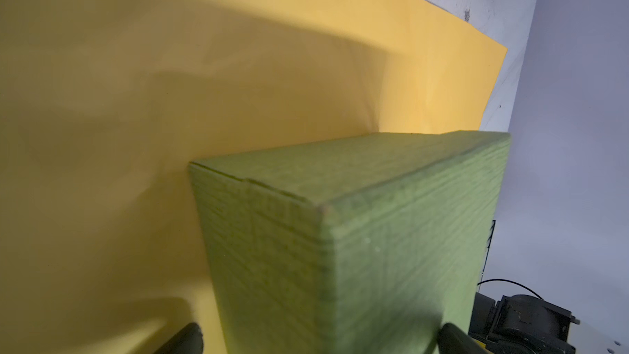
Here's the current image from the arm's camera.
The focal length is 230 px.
- How far does the arm still need to advance before the fingertips are even with the paper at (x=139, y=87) (cm)? Reply in plain English.
- 2.0 cm or so.
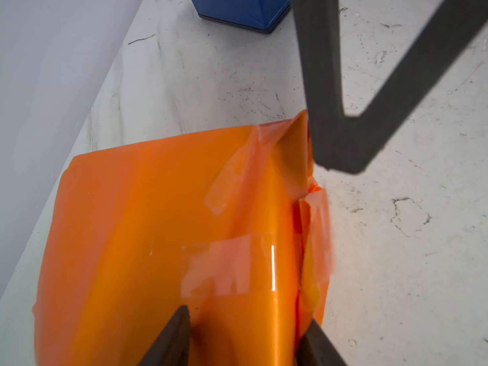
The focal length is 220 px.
- How far does the arm still need to advance before the fingertips are even with the glossy wrapping paper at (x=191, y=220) (cm)? Reply in plain English.
- 3.3 cm or so.
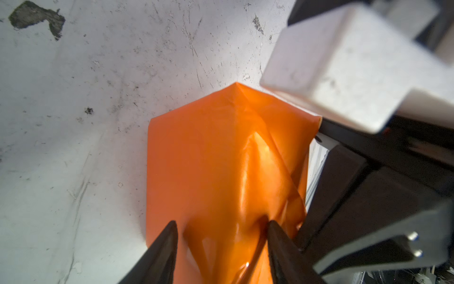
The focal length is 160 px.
- How far does the arm still need to advance before the fingertips are even with the wrapping paper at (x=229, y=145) (cm)? Reply in plain English.
- 0.6 cm or so.
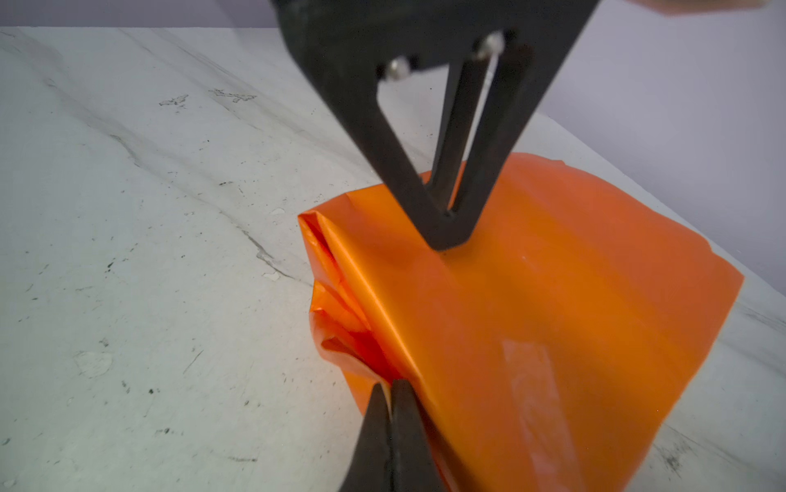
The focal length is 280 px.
- How far does the arm still need to advance before the fingertips are even with the glossy wrapping paper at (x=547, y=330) (cm)? Reply in plain English.
- 1.9 cm or so.
